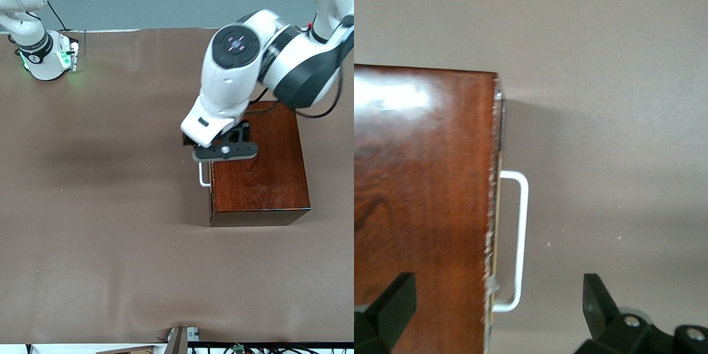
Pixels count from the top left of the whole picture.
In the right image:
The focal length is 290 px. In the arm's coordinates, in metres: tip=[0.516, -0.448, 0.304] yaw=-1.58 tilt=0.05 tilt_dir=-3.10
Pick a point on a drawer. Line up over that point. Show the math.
Drawer: at (491, 221)
Where the gripper would land: (510, 191)
Error right in the image ≈ -0.013 m
Error up in the image ≈ 0.009 m (measured in the arm's xy plane; from this camera angle, the point appears below the landing spot)
Image right, in the arm's axes = (cos(yaw), sin(yaw)) = (cos(-1.58), sin(-1.58)) = (-0.009, -1.000)
Image up, in the arm's axes = (-sin(yaw), cos(yaw)) = (1.000, -0.009)
Move = error right × image right + error up × image up = -0.013 × (-0.009, -1.000) + 0.009 × (1.000, -0.009) = (0.009, 0.013) m
Target = tip + move = (0.516, -0.448) + (0.009, 0.013) = (0.525, -0.435) m
Length of the move = √(0.009² + 0.013²) = 0.016 m
Lined up already (within 0.02 m)? 0.016 < 0.02, so yes
